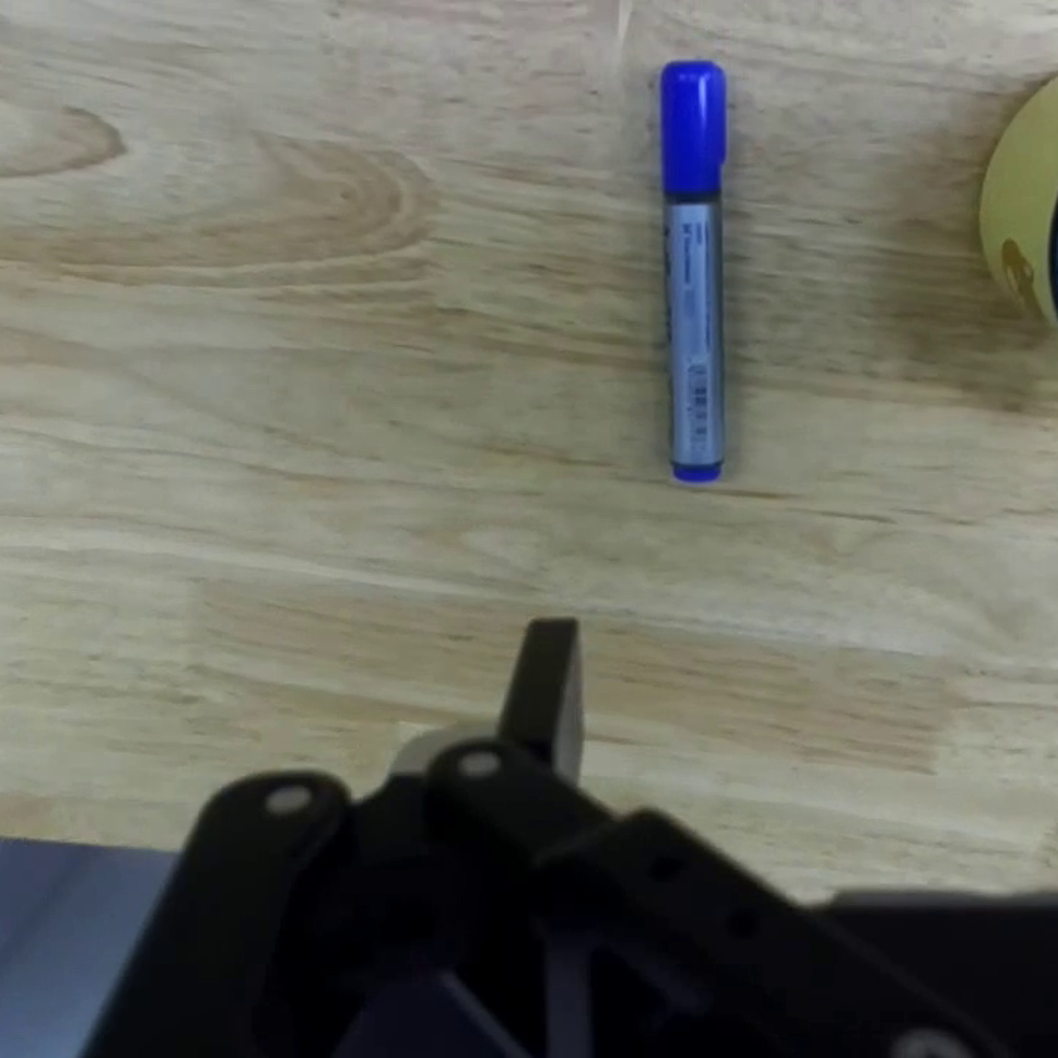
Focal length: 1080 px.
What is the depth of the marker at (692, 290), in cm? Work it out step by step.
Physical size: about 12.7 cm
Edge pixels: (692, 60), (692, 482)
Size in the image = 482 - 60 = 422 px
Distance from the camera = focal length * physical size / size in the image = 1080 * 12.7 / 422 = 32.5 cm
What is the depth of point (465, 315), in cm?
35.1
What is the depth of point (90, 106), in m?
0.33
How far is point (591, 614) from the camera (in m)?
0.39
